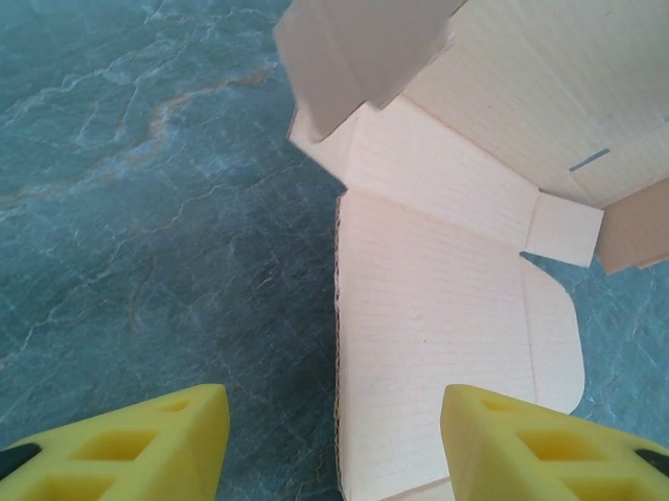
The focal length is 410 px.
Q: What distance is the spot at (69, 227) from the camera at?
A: The depth is 5.7 inches.
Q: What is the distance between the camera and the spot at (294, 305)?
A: 6.9 inches, roughly.
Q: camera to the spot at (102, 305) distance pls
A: Depth: 5.5 inches.
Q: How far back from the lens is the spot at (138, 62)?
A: Around 7.2 inches.
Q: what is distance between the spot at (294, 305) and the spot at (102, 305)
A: That's roughly 2.8 inches.
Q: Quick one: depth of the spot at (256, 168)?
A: Roughly 7.6 inches from the viewpoint.
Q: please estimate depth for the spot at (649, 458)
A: The camera is 2.4 inches from the spot at (649, 458).
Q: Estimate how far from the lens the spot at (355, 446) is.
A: Looks like 5.2 inches.
